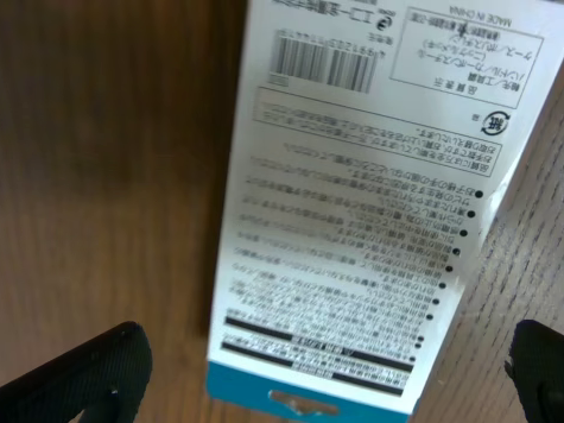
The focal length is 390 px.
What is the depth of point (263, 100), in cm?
10.4
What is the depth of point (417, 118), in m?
0.10
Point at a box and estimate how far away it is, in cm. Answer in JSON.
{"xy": [395, 87], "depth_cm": 9.9}
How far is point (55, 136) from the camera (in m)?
0.14
